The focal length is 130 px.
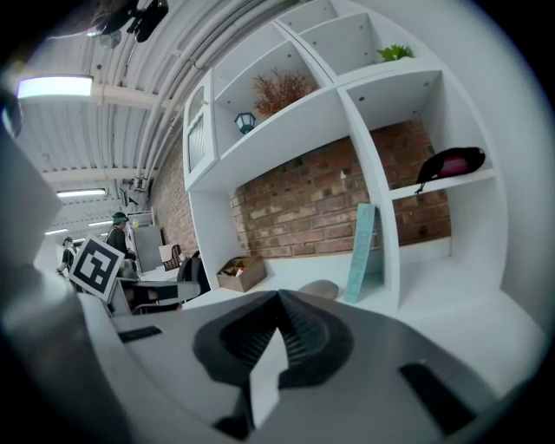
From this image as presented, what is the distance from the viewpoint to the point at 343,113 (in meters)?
0.271

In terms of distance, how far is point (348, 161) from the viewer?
0.472 m

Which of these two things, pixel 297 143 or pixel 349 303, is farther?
pixel 297 143

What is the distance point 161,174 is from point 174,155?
78.4 cm

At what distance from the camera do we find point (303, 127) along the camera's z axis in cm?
32.7

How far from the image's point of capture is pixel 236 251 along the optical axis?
2.406 feet

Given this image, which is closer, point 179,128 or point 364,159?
point 364,159

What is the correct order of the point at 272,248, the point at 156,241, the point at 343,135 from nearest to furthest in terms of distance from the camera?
the point at 343,135
the point at 272,248
the point at 156,241

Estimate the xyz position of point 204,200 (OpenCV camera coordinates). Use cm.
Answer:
(-38.5, -11.4, 62.1)

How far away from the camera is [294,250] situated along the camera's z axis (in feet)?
2.132

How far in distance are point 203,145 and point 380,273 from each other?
2.721ft

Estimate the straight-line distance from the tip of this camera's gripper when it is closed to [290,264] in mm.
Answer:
489

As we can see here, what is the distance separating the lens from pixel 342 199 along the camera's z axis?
1.661 ft

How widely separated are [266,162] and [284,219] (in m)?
0.287

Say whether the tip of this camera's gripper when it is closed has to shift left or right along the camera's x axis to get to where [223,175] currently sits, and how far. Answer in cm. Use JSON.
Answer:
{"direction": "left", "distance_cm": 23.2}

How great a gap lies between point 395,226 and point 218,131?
60.8cm

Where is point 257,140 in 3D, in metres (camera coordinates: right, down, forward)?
(-0.065, -0.245, 0.353)

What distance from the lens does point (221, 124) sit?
1.415 ft

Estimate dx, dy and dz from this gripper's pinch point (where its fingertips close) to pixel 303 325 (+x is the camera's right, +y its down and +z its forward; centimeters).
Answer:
(2.2, 0.9, -4.0)

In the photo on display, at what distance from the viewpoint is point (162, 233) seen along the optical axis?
2.045m

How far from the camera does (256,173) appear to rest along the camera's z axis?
0.600 metres

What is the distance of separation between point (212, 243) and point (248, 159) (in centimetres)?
43.8

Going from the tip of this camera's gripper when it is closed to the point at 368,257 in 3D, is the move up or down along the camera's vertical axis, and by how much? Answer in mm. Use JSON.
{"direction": "down", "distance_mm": 67}

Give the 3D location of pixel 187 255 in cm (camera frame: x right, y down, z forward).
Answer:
(-112.0, 40.3, 140.4)

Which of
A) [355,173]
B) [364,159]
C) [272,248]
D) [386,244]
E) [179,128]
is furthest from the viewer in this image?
[179,128]

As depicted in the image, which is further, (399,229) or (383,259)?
(399,229)

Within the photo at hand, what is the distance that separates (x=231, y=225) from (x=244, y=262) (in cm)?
23.6
